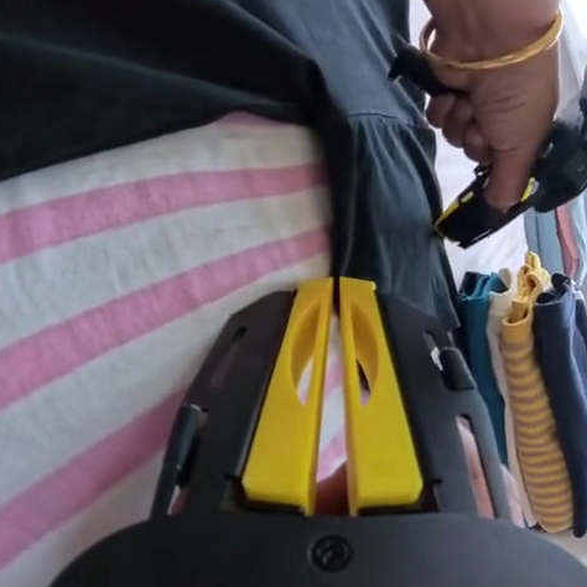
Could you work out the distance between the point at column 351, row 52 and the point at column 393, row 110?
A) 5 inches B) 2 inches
B)
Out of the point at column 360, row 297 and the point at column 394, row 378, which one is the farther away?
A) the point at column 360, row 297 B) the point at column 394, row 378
A)
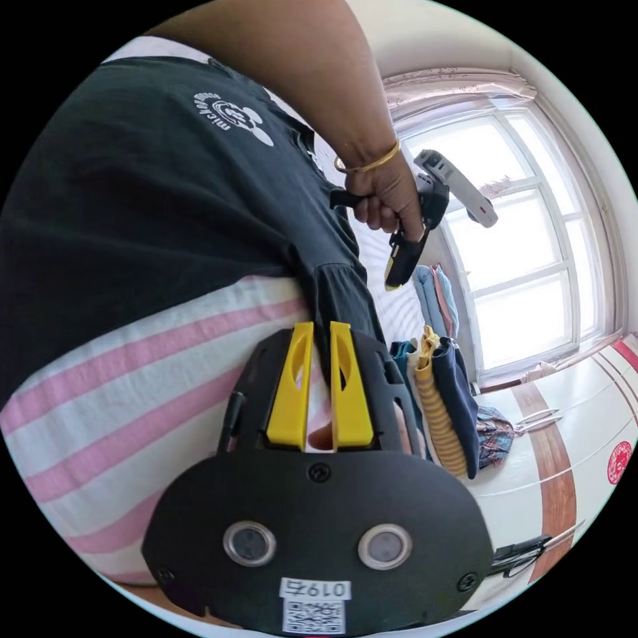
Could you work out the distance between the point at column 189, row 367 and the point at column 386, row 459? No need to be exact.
4 inches
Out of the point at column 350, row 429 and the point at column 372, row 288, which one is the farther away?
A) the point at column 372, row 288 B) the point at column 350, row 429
A)
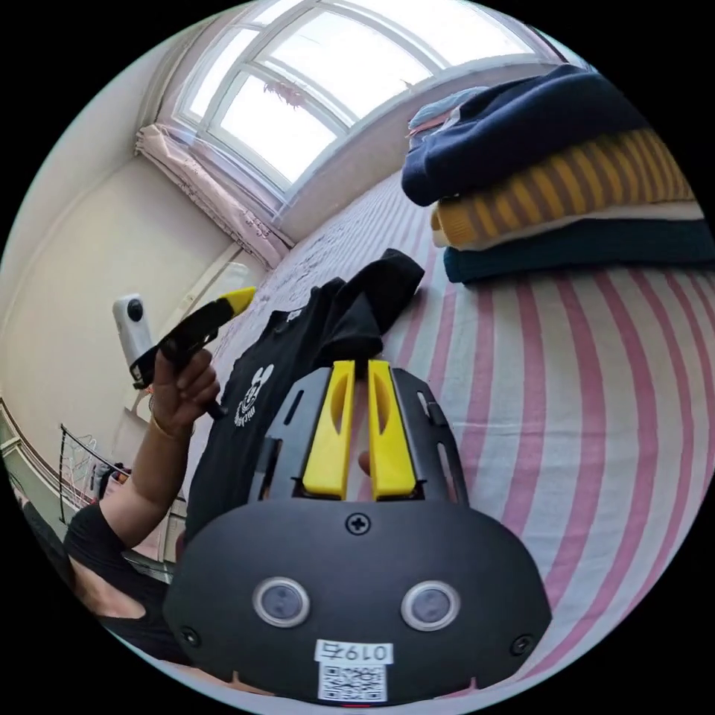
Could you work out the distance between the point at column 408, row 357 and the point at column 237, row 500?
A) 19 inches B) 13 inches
B)
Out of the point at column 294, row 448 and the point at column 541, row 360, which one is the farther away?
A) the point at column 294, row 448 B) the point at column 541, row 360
B)
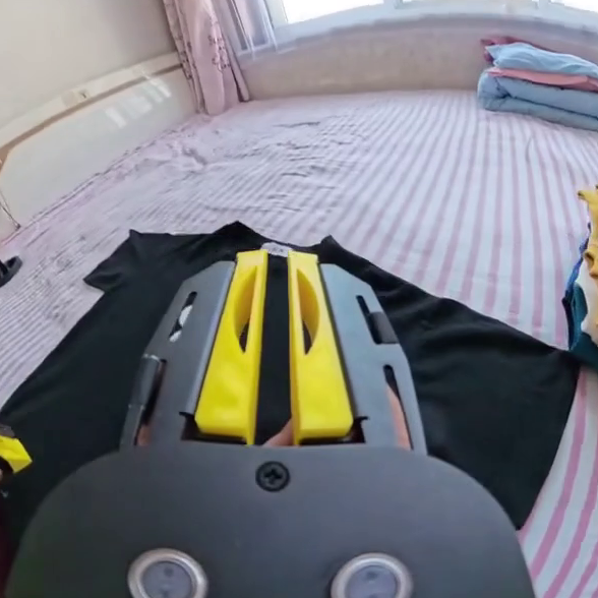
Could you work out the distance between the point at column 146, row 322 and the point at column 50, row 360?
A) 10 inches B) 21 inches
A)
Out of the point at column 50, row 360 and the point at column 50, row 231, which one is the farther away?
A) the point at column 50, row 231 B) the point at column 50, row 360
A)
